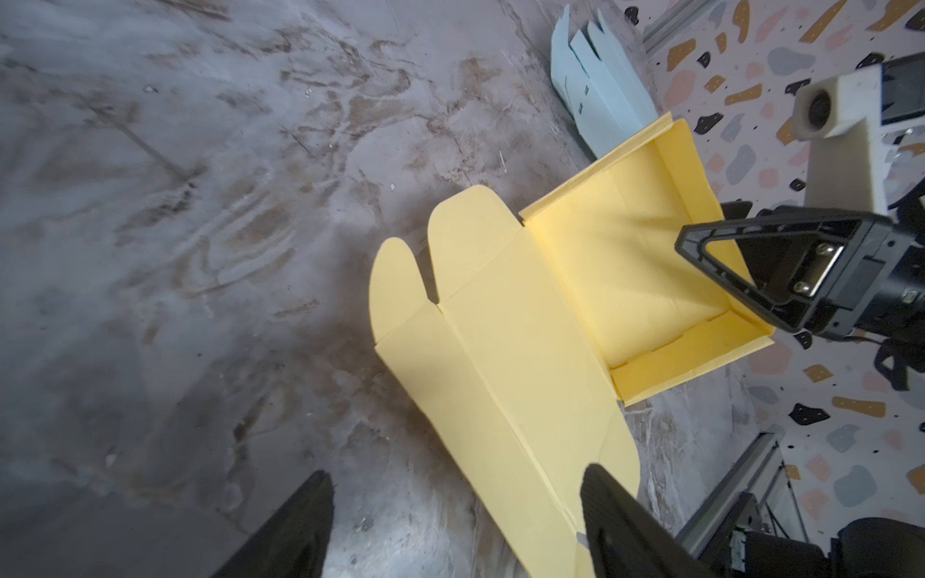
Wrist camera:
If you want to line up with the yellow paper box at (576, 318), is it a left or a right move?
right
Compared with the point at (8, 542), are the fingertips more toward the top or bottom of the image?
top
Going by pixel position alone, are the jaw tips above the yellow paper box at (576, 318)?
no
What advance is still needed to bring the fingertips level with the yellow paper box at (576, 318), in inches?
5.8 inches
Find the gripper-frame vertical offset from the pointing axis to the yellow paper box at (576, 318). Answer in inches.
down 1.1 inches
